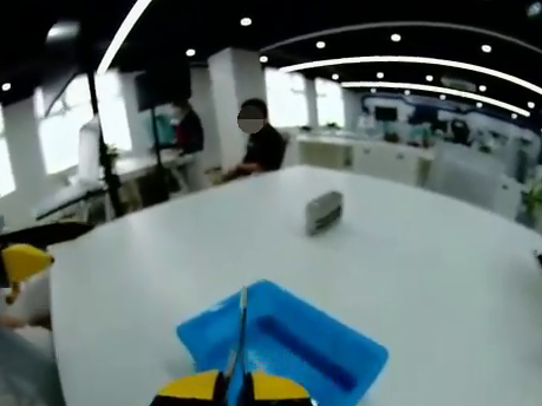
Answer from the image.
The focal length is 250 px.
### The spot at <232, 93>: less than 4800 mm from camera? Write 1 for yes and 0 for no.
1

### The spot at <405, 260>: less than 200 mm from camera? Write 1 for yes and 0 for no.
0

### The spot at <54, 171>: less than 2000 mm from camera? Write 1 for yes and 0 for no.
0

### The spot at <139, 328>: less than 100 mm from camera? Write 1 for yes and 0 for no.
0

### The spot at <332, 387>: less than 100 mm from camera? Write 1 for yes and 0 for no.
0

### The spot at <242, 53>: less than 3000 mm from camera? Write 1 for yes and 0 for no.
0

